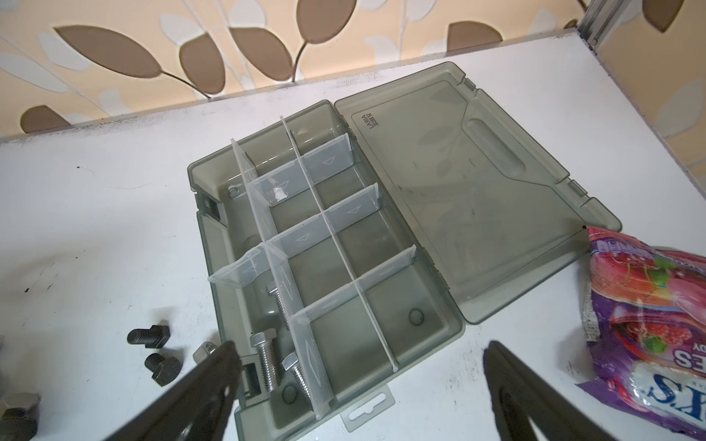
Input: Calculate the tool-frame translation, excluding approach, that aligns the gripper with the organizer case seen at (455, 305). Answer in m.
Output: 0.08 m right and 0.08 m down
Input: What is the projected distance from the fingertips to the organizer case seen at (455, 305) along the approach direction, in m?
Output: 0.10 m
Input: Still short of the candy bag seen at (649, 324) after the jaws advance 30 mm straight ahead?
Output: Yep
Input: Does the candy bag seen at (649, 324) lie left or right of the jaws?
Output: Right
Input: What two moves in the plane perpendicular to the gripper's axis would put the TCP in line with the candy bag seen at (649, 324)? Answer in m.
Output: 0.24 m right and 0.08 m down
